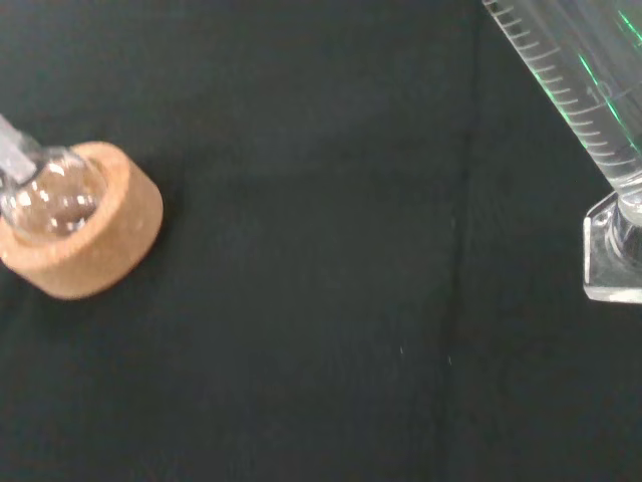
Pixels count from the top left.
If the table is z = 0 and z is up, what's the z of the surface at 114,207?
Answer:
2.6 cm
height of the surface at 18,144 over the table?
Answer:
6.0 cm
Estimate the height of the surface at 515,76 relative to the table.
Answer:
0.0 cm
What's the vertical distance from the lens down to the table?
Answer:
21.1 cm
